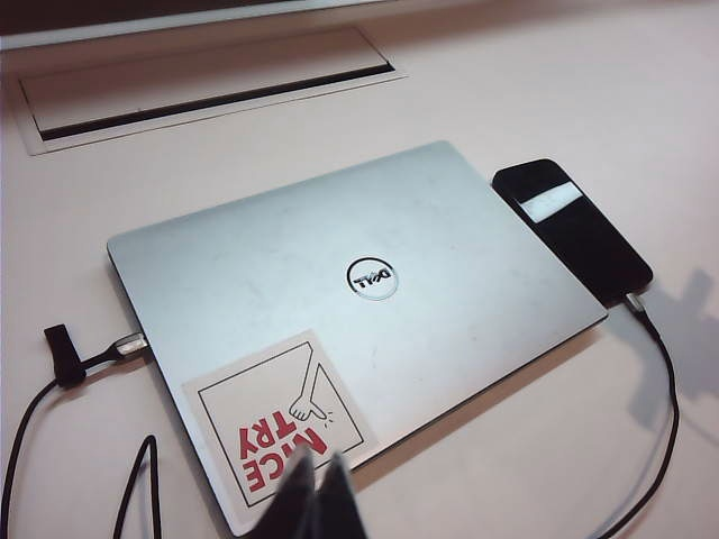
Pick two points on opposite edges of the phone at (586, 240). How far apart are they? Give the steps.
Actual size ≈ 16.3 cm
Endpoints: (516, 166), (633, 291)
Apparent size = √((633 - 516)² + (291 - 166)²) = 171 px
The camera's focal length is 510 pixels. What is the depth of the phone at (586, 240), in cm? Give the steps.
Depth = focal length × actual size / apparent size = 510 × 16.3 / 171 = 48.6 cm
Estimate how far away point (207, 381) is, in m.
0.32
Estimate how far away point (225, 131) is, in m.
0.49
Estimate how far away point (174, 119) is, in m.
0.49
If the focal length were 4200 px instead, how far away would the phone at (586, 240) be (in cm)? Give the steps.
Depth = focal length × actual size / apparent size = 4200 × 16.3 / 171 = 400.4 cm
